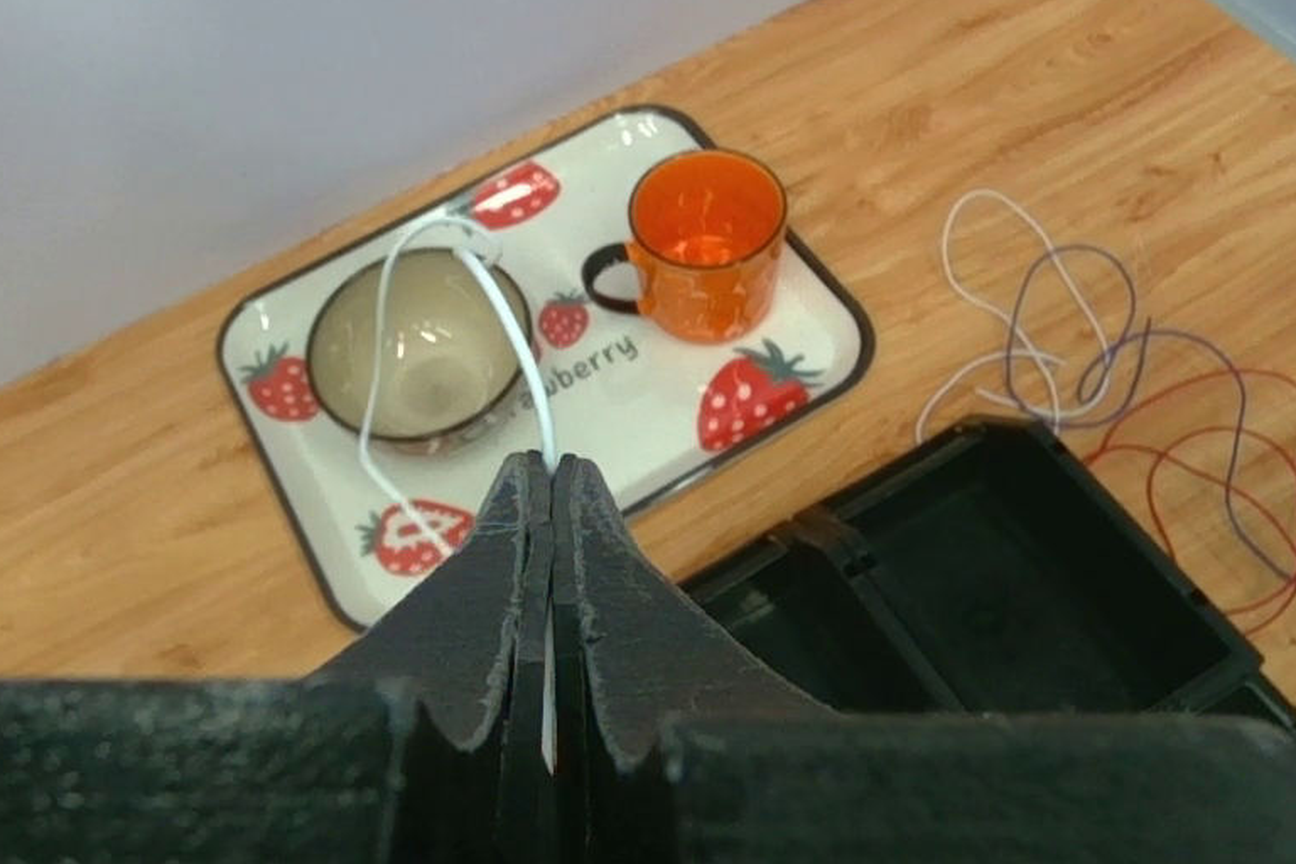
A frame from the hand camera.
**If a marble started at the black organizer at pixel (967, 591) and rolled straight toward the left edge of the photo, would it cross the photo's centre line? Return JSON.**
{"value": "yes"}

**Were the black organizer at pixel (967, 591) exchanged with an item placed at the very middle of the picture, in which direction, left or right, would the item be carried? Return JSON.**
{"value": "right"}

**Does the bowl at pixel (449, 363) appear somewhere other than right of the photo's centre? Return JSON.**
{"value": "yes"}

